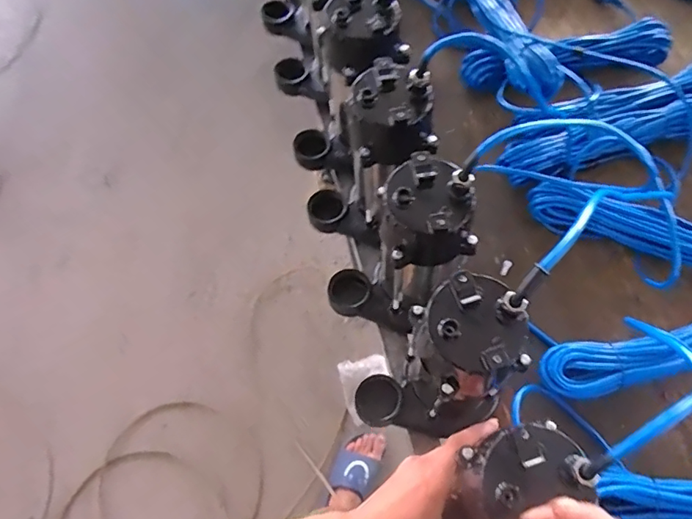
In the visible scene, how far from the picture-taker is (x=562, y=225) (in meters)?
0.673

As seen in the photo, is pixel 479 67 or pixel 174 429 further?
pixel 174 429

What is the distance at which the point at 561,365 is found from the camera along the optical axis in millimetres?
572

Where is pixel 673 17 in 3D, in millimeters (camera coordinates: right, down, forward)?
(627, -465, 902)

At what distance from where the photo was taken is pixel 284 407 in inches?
57.52

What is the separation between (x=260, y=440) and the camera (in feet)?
4.771

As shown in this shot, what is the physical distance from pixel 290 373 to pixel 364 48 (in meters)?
1.074

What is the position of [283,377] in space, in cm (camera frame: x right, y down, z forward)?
(-16.9, 33.1, 147.6)

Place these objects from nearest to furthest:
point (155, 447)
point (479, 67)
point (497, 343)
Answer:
1. point (497, 343)
2. point (479, 67)
3. point (155, 447)

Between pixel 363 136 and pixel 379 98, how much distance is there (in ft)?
0.146

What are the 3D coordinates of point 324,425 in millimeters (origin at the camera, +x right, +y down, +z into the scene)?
(-52, 445, 1404)

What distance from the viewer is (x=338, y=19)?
1.913 ft

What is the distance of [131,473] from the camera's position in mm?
1420

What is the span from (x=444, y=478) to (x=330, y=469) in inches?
37.95

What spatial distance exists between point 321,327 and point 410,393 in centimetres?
91.2

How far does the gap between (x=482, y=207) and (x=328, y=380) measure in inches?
34.83

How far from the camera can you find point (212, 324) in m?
1.696

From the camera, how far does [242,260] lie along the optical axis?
1.630 metres

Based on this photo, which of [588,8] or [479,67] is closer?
[479,67]

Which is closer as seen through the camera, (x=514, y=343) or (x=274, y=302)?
(x=514, y=343)

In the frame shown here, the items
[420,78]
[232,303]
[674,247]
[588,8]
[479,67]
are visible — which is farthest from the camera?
[232,303]

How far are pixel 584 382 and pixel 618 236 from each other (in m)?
0.204

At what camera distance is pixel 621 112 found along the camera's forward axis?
705 mm
